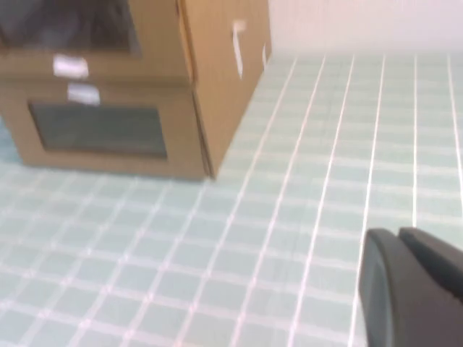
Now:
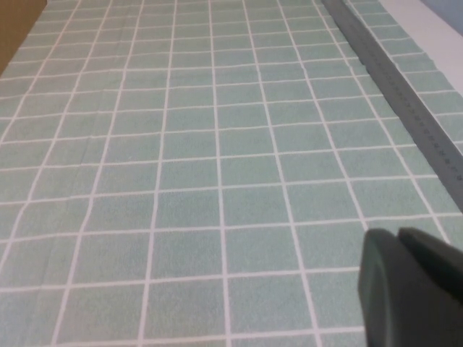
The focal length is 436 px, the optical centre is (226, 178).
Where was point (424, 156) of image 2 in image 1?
out of view
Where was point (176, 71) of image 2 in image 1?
[377, 166]
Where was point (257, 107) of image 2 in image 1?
[456, 227]
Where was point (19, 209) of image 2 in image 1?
[245, 290]
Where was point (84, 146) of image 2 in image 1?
[294, 237]
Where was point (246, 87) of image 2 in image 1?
[446, 199]
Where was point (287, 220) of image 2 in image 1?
out of view
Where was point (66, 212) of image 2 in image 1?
[280, 303]
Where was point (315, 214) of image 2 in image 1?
out of view
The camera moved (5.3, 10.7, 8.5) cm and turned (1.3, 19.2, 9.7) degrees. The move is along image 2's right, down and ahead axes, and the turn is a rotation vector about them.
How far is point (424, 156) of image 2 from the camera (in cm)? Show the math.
Same point in image 1: out of view, so can't triangulate
Depth ≈ 37.2 cm
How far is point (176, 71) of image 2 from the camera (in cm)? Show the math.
Same point in image 1: (377, 166)
Lens distortion: small
With the camera's turn undone = (377, 166) rotated by (-1.3, -19.2, -9.7) degrees = (223, 164)
Shift in y = 164 - 71 = 93 px
Pixels from centre = 164 - 178 = -14 px
Depth = (focal length · move down - pixels from centre · move ahead) / shift = (436 · 10.7 - (-14) · 8.5) / 93 = (4665.2 - (-119)) / 93 = 4784.2 / 93 = 51.4 cm
